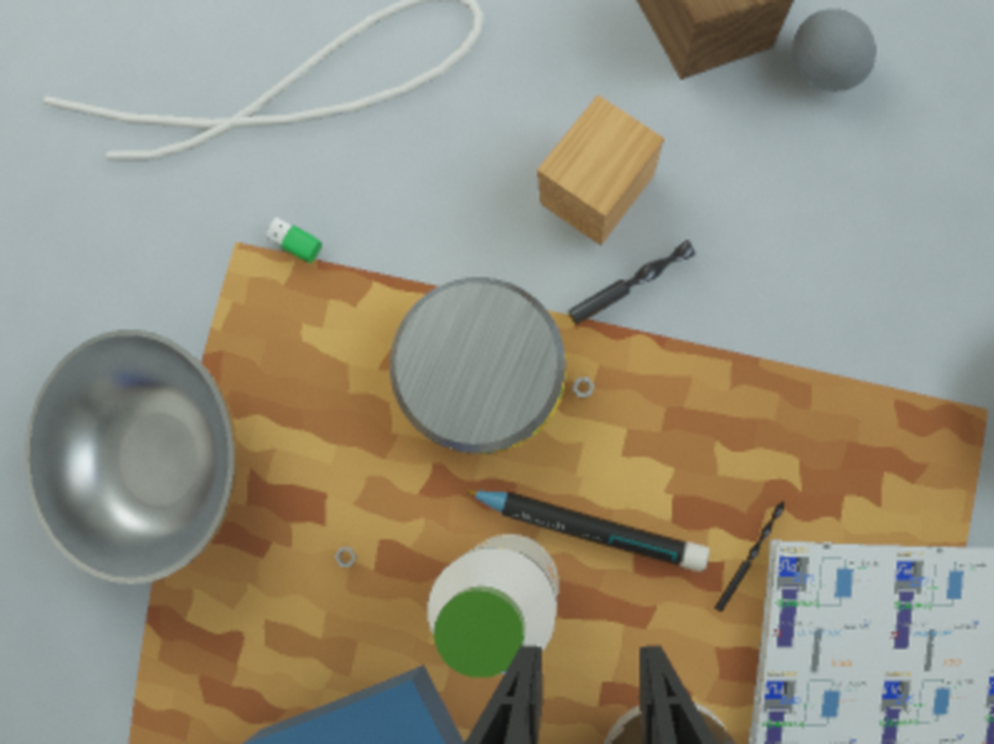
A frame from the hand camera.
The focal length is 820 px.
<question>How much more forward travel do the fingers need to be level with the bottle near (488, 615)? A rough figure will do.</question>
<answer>3 inches</answer>
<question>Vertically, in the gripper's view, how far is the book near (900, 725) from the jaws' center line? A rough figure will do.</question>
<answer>down 6 inches</answer>
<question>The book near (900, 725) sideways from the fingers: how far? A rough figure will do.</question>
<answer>right 6 inches</answer>
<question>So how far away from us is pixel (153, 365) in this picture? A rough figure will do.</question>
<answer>16 inches</answer>
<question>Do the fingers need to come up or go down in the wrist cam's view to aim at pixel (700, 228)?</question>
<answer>up</answer>
